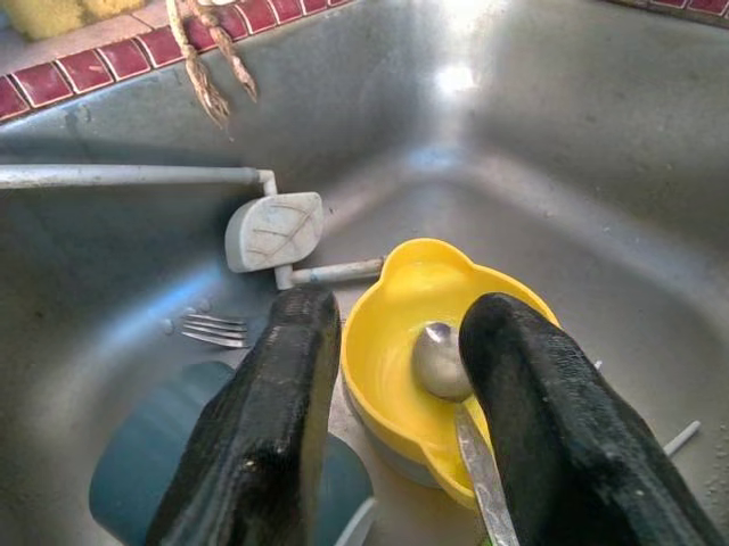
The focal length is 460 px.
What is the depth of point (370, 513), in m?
0.186
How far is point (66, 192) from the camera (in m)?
0.225
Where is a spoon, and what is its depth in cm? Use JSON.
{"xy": [443, 364], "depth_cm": 24.3}
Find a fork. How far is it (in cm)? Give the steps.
Location: (218, 330)
Edges: (180, 324), (247, 336)
Apparent size = sqrt((247 - 180)^2 + (336 - 324)^2) = 68 px
Physical size: about 4.4 cm
Distance from the camera = focal length * physical size / apparent size = 460 * 4.4 / 68 = 29.8 cm
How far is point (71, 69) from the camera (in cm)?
22.3
